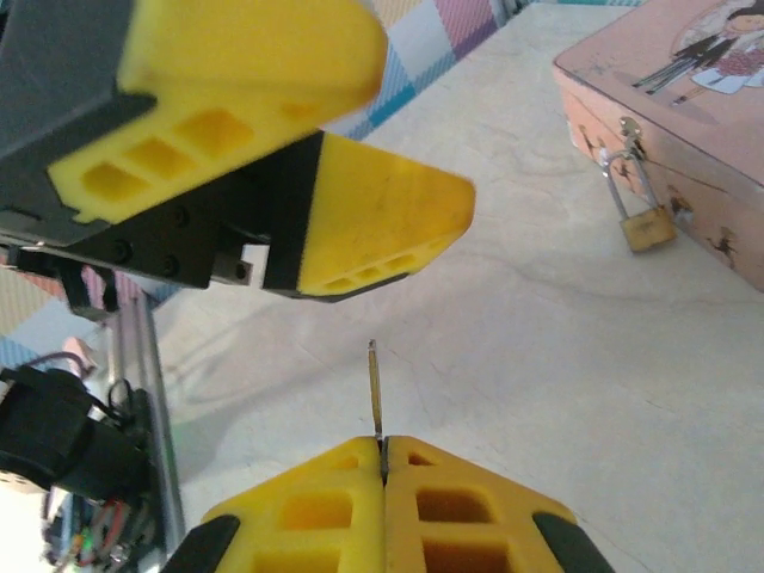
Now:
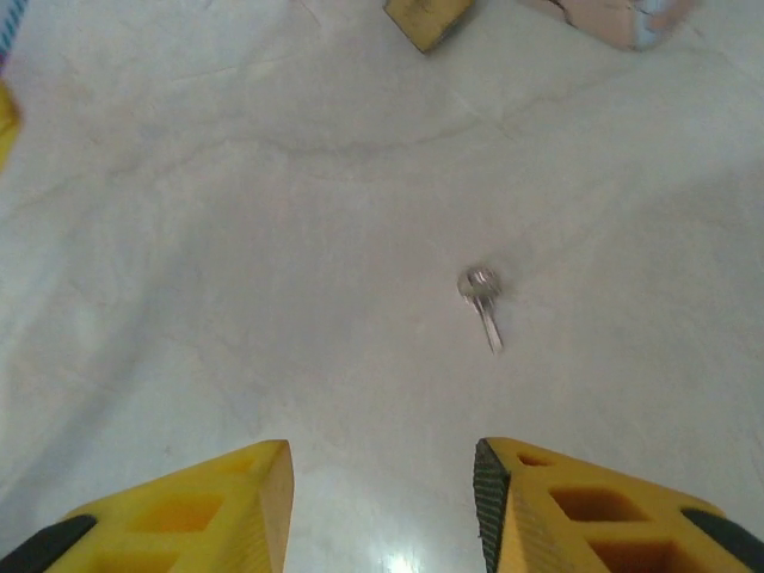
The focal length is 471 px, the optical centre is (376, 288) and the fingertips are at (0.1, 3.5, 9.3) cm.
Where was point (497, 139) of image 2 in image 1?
[666, 312]
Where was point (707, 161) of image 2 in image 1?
out of view
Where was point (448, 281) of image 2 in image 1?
[610, 378]
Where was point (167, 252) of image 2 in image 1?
[411, 302]
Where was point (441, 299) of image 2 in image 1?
[601, 387]
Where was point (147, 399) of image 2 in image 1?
[359, 383]
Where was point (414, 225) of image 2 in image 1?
[597, 341]
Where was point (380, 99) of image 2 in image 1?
[595, 266]
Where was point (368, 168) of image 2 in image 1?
[574, 301]
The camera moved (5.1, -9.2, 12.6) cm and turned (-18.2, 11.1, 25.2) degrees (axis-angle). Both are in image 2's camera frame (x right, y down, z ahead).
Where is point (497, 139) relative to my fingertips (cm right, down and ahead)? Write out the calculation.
Same point in image 1: (666, 312)
Lens distortion: small
Without the rotation = (666, 312) rotated by (18.2, -11.1, -25.2) degrees = (521, 62)
Parallax in y = 62 - 139 = -77 px
Pixels from centre = 62 - 288 = -226 px
Depth = (focal length * move down - pixels from centre * move ahead) / parallax = (471 * (-9.2) - (-226) * 12.6) / (-77) = (-4333.2 - (-2847.6)) / (-77) = -1485.6 / (-77) = 19.3 cm
Right of the camera = (x - centre x) * depth / focal length = (497 - 376) * 19.3 / 471 = 5.0 cm
Down from the camera = (y - centre y) * depth / focal length = (139 - 288) * 19.3 / 471 = -6.1 cm
From the fingertips = (right, down, depth) - fingertips = (5.0, -6.1, 19.3) - (0.1, 3.5, 9.3) = (4.9, -9.6, 10.0) cm
Would closing now pinch that exact spot? no
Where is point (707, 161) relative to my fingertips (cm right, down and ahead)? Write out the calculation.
Same point in image 1: out of view, so can't triangulate
Depth ~ 15.2 cm
Right of the camera = (x - centre x) * depth / focal length = (707 - 376) * 15.2 / 471 = 10.7 cm
Down from the camera = (y - centre y) * depth / focal length = (161 - 288) * 15.2 / 471 = -4.1 cm
From the fingertips = (right, down, depth) - fingertips = (10.7, -4.1, 15.2) - (0.1, 3.5, 9.3) = (10.6, -7.6, 5.9) cm
Would closing now pinch that exact spot? no
